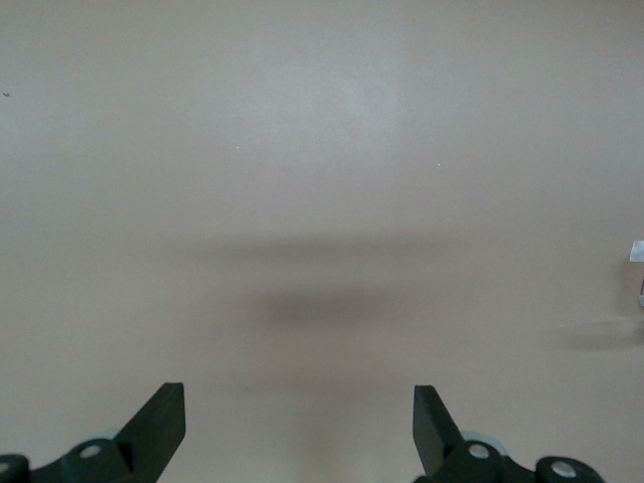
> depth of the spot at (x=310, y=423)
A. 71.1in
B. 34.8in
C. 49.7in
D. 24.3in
D
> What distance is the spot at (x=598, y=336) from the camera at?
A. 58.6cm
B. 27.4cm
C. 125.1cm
A
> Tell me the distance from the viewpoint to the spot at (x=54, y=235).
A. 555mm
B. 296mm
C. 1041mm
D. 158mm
A
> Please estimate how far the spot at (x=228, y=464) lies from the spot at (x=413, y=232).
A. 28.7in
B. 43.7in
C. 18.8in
C
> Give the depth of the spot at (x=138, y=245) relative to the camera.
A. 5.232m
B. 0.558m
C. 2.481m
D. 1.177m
B
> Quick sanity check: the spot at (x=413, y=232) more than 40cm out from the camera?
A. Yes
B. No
A
